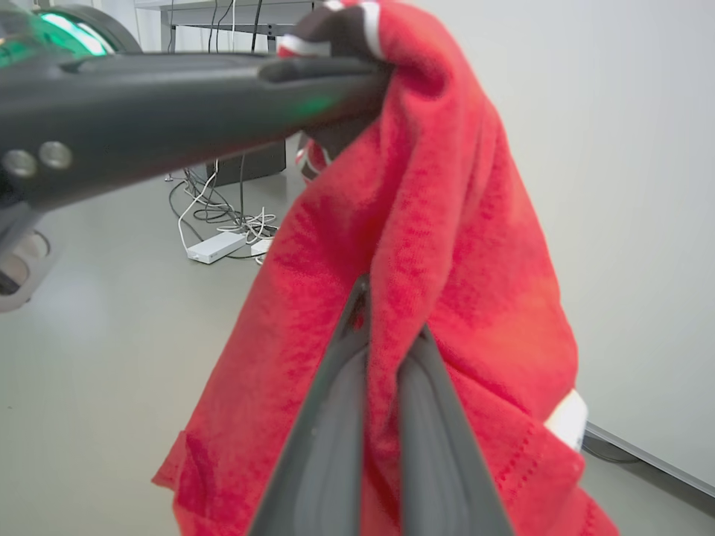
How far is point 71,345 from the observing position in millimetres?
912

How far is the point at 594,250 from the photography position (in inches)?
21.53

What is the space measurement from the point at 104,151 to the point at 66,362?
1027 millimetres

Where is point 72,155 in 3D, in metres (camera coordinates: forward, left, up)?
(0.073, 0.056, 0.022)

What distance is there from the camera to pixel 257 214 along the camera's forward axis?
5.595ft

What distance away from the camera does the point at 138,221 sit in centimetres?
154.7

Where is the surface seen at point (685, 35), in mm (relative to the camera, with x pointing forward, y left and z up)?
(395, -399, 285)

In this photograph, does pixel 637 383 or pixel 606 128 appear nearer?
pixel 606 128

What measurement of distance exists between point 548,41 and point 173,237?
1.371 m

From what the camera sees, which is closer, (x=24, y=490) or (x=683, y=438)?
(x=683, y=438)

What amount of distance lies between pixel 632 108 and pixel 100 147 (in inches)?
23.71

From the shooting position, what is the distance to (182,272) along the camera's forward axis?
121.2cm

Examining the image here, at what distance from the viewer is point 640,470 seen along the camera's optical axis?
643mm

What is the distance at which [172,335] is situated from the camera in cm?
94.5

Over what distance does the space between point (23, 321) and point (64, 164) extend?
1.228 metres

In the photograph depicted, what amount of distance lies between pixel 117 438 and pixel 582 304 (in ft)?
2.844

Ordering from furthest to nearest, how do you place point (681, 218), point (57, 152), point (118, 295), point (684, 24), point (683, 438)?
point (118, 295) > point (683, 438) > point (681, 218) > point (684, 24) > point (57, 152)

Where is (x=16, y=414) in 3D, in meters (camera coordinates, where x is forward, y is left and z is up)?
(0.736, 0.675, -0.289)

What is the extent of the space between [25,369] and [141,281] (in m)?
0.378

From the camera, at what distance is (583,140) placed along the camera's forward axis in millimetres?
509

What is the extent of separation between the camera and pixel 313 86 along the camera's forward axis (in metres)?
0.080

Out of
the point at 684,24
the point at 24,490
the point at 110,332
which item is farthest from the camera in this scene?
the point at 110,332

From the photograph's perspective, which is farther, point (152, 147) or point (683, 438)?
point (683, 438)
